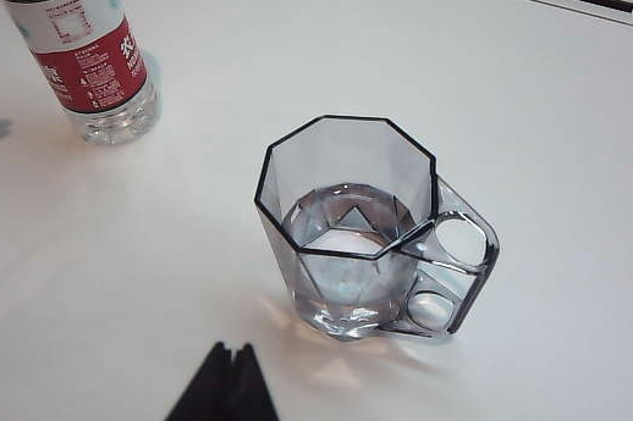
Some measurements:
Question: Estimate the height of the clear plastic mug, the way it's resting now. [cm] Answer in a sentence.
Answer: The clear plastic mug stands 10.1cm high.

